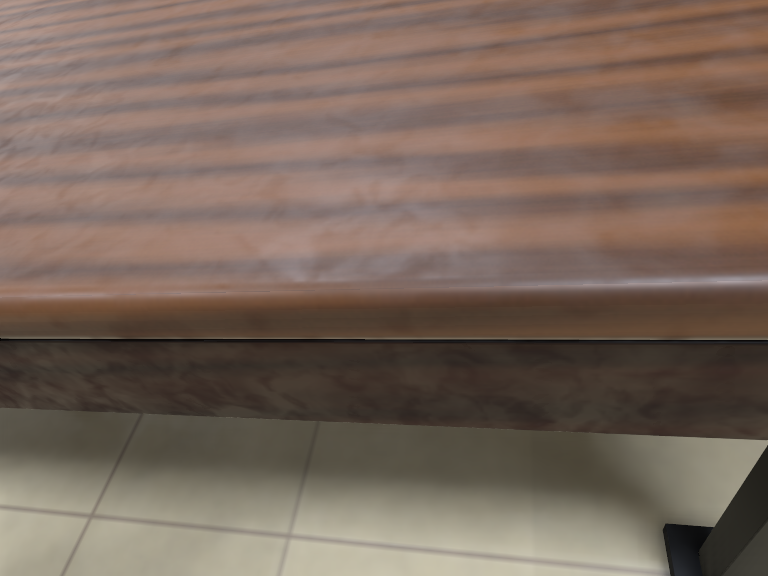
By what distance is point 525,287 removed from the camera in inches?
11.51

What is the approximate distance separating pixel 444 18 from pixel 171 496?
1.06 m

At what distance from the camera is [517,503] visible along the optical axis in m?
0.99

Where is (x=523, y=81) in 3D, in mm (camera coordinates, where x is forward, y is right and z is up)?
(430, 110, 162)

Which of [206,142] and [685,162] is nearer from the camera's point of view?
[685,162]

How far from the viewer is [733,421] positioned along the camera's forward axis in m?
0.35

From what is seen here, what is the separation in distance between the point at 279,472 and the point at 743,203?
3.361 ft

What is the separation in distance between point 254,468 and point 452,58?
3.108 feet

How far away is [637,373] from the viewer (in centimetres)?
33.1

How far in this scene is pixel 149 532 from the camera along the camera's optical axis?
1101 millimetres

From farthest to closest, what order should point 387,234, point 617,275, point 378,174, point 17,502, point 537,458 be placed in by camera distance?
1. point 17,502
2. point 537,458
3. point 378,174
4. point 387,234
5. point 617,275

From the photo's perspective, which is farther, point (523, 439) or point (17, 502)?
point (17, 502)

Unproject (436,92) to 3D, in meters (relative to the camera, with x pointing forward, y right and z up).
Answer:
(0.446, 0.043, 0.160)

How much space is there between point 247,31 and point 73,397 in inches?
17.11

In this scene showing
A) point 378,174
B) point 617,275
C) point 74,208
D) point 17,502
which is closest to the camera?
point 617,275

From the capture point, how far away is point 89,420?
52.33 inches

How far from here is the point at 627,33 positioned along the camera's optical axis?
17.59 inches

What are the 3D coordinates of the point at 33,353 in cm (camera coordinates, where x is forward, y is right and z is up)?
(43.3, -27.8, -5.2)

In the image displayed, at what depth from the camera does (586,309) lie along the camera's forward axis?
11.35 inches

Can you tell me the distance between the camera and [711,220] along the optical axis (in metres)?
0.29

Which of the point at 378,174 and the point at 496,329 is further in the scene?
the point at 378,174

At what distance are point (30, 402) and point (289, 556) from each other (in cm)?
65.7

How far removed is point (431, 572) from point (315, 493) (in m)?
0.27
